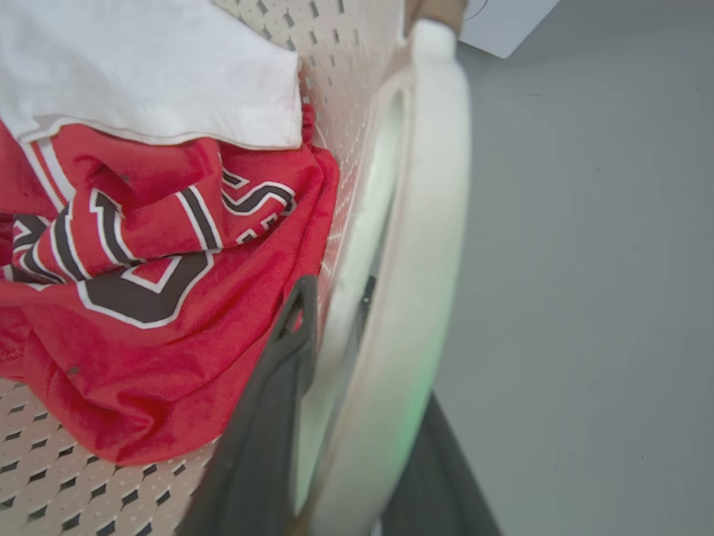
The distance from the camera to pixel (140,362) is 15.7 cm.
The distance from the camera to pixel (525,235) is 44.9 cm.
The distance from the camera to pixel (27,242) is 15.5 cm.
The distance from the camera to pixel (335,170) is 19.1 cm.
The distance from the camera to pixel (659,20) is 46.9 cm.
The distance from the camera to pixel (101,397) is 15.0 cm.
